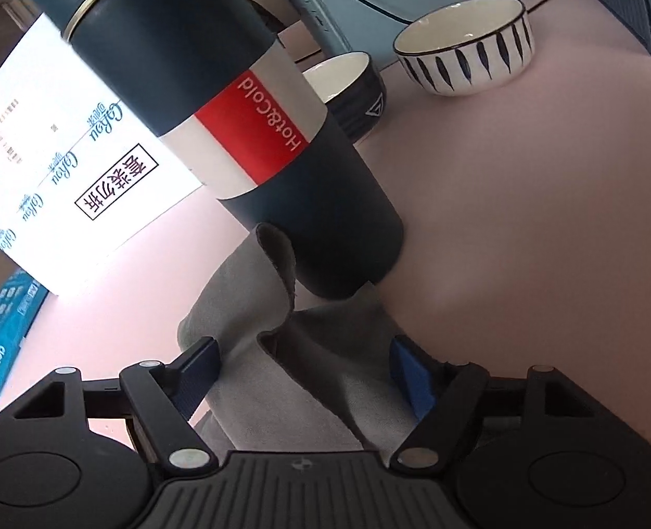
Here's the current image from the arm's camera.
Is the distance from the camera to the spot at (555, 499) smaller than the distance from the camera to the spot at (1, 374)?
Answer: yes
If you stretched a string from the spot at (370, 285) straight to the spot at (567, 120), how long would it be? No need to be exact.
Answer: 158 millimeters
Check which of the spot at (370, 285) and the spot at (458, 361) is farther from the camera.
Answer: the spot at (370, 285)
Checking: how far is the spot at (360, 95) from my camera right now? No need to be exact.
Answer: 256 millimeters
